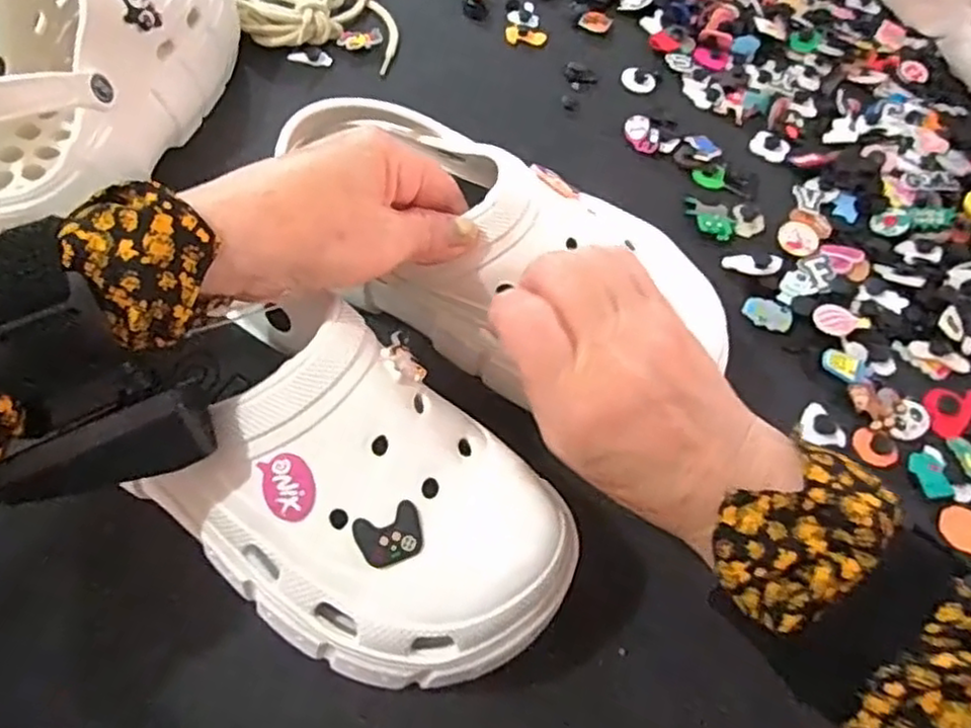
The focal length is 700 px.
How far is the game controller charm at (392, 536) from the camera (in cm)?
26.3
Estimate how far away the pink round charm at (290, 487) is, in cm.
26.7
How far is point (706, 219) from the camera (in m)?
0.460
